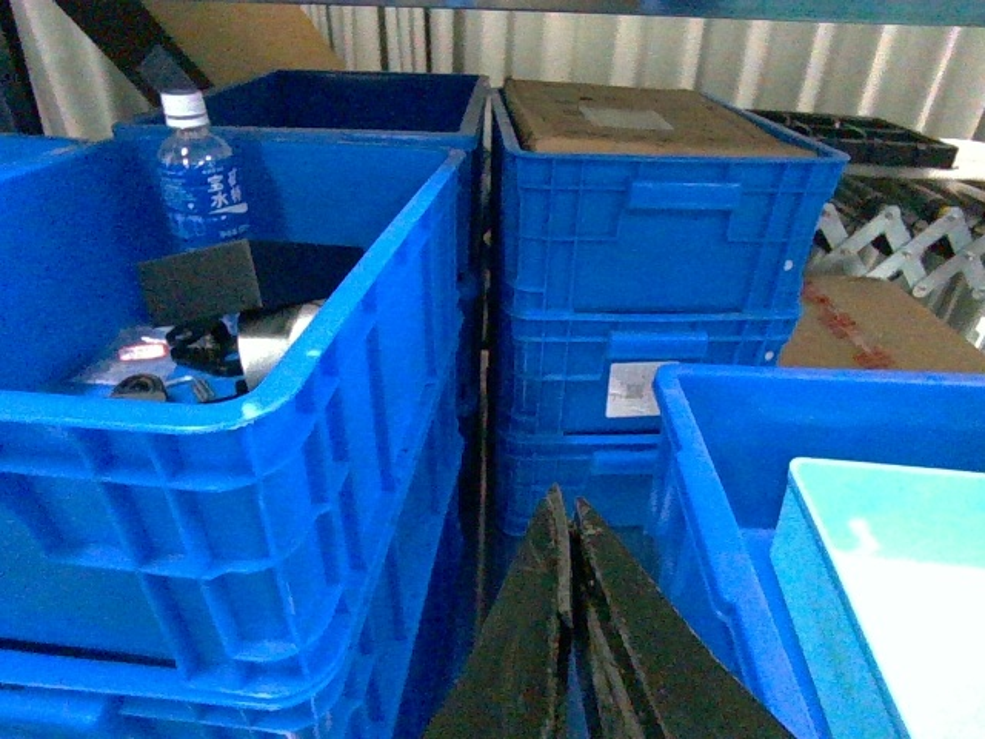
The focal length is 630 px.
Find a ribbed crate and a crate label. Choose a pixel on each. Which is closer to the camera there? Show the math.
Ribbed crate: pixel (604, 231), depth: about 58.7 cm
Crate label: pixel (631, 377), depth: about 67.2 cm
Compare the depths: 58.7 < 67.2
Closer to the camera: ribbed crate
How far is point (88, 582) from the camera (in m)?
0.259
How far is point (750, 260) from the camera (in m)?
0.615
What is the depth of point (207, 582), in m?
0.242
